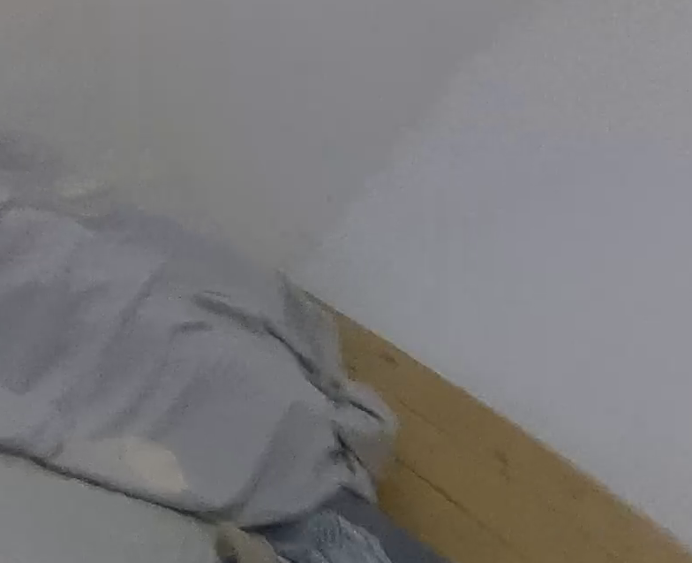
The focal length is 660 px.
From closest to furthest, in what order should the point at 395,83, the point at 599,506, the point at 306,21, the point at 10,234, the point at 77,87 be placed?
the point at 10,234 → the point at 599,506 → the point at 77,87 → the point at 306,21 → the point at 395,83

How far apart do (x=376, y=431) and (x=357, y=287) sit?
0.55m

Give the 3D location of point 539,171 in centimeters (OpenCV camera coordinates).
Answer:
(48.4, -29.3, 160.9)

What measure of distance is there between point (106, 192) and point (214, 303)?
11.77 inches

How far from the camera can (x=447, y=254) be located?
5.222ft

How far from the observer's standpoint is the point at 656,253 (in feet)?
4.45

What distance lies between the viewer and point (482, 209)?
1617 mm

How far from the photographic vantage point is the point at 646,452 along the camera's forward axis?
1140mm

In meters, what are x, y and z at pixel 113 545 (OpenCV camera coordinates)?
(-0.212, 0.234, 0.538)

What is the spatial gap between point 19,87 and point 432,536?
3.890 ft

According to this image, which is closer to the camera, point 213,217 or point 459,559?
point 459,559

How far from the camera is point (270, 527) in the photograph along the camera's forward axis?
0.92 m

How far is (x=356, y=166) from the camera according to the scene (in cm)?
181.8

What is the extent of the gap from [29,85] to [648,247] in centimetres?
133.0

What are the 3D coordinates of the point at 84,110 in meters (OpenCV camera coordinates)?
(-0.523, -0.376, 1.268)

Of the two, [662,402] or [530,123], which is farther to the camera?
[530,123]

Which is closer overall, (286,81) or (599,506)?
(599,506)

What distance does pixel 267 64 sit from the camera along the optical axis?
153.1 centimetres

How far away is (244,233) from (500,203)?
63.9 cm

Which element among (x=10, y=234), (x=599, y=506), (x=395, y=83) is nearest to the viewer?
(x=10, y=234)

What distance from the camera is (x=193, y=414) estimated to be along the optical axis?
0.91 metres

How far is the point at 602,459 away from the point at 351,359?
59.2 cm

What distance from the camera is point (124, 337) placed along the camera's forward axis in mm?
877
